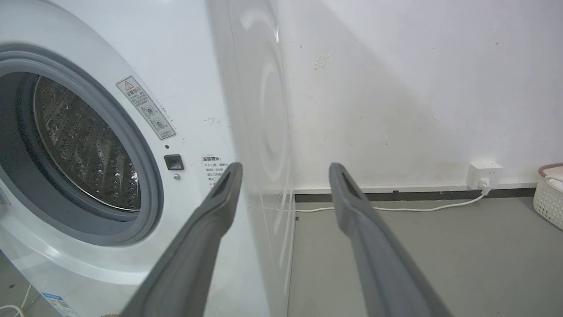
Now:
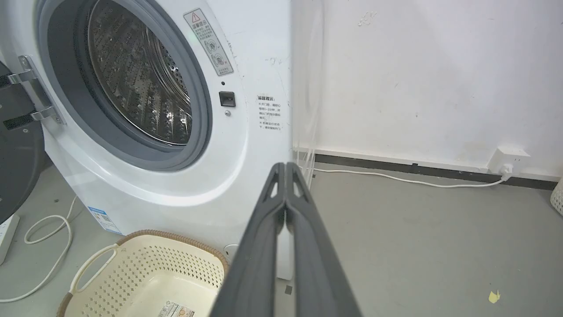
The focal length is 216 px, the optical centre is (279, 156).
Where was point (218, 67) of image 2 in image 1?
[159, 131]
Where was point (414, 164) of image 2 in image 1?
[395, 191]
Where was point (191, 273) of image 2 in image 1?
out of view
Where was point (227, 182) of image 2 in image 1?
hidden
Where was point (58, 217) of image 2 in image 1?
[12, 307]
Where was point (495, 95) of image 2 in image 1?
[455, 115]
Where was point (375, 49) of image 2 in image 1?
[334, 88]
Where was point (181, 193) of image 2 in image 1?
[142, 267]
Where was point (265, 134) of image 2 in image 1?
hidden
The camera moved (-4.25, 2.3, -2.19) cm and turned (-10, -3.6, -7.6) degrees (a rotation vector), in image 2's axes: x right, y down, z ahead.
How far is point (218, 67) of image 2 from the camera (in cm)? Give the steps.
Same point in image 1: (159, 131)
Lens distortion: small
With the camera's turn undone = (159, 131) rotated by (10, 3.6, 7.6) degrees = (178, 78)
Disparity in x = 178 - 218 = -40 px
Pixels from centre = 178 - 279 = -101 px
Depth = (focal length × move right - pixels from centre × move ahead) / disparity = (216 × (-4.25) - (-101) × (-2.19)) / (-40) = (-918 - 221.19) / (-40) = -1139.19 / (-40) = 28.5 cm
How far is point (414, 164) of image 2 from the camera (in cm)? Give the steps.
Same point in image 1: (395, 191)
Lens distortion: small
With the camera's turn undone = (395, 191) rotated by (10, 3.6, 7.6) degrees = (407, 170)
Disparity in x = 407 - 414 = -7 px, too small to triangulate
Depth ≈ 82.4 cm
